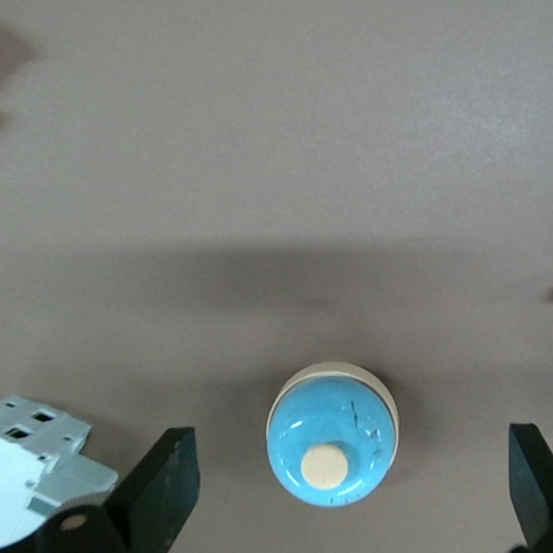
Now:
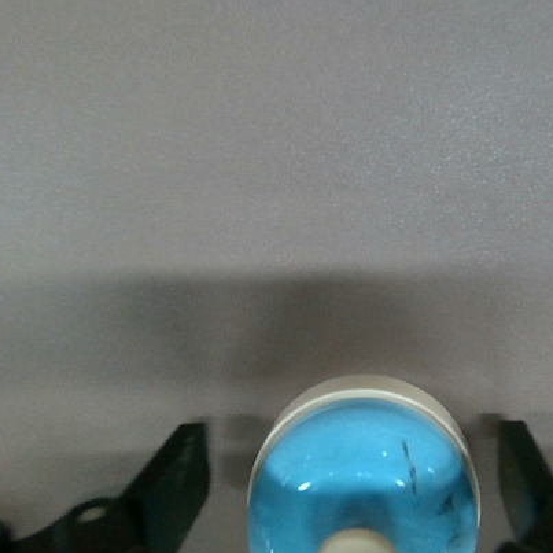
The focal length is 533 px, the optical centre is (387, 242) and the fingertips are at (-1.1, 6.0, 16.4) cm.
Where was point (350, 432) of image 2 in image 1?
[323, 395]
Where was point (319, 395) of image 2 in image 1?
[308, 374]
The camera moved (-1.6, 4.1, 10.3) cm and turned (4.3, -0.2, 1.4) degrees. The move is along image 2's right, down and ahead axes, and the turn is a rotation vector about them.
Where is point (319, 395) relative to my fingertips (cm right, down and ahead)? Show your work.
Match in image 1: (308, 374)
Lens distortion: small, but the point shifts too little to triangulate reliably
Depth by eye ≈ 14.8 cm
Right of the camera = (x − centre x) × depth / focal length = (319 − 387) × 14.8 / 533 = -1.9 cm
Down from the camera = (y − centre y) × depth / focal length = (395 − 242) × 14.8 / 533 = 4.2 cm
Offset = (right, down, depth) − fingertips = (-1.9, 4.2, 14.8) − (-1.1, 6.0, 16.4) = (-0.8, -1.8, -1.6) cm
Between the fingers? no
